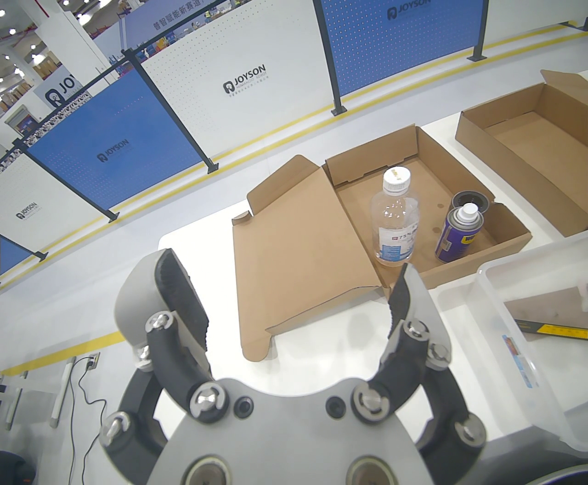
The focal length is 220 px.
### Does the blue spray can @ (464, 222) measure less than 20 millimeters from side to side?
no

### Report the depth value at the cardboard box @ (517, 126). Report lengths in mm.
443

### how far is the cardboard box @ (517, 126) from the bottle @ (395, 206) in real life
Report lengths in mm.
465

